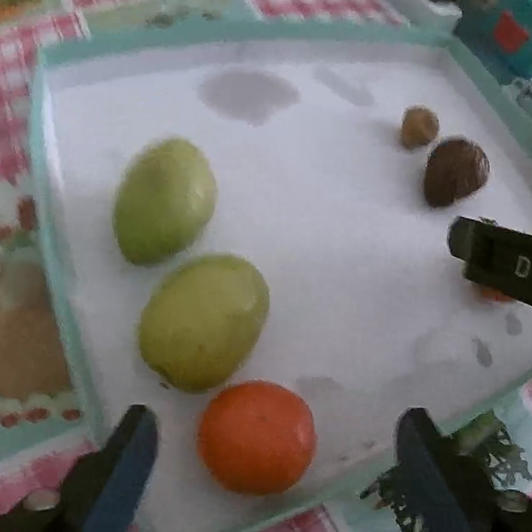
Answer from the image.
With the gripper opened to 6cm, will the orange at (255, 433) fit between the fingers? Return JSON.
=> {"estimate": true}
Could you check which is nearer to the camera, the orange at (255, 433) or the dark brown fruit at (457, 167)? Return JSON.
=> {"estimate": "orange"}
